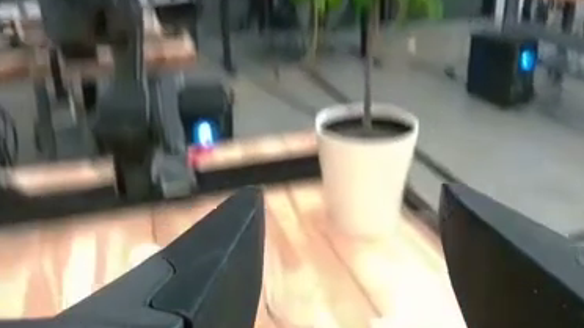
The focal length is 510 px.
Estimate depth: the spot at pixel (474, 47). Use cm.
365
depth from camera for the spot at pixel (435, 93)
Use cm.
396
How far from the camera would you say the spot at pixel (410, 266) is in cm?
58
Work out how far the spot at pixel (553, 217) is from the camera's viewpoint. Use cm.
224
